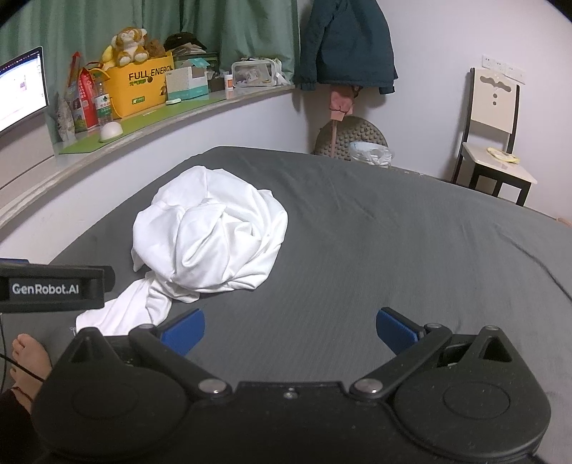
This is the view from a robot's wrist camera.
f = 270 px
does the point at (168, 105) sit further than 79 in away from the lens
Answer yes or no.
No.
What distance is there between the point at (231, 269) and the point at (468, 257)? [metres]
Approximately 0.42 m.
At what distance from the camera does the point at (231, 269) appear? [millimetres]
Approximately 357 mm.
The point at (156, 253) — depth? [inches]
Approximately 14 in.
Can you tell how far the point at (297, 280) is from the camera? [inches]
Approximately 15 in.
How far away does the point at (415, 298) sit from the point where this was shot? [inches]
Approximately 14 in.
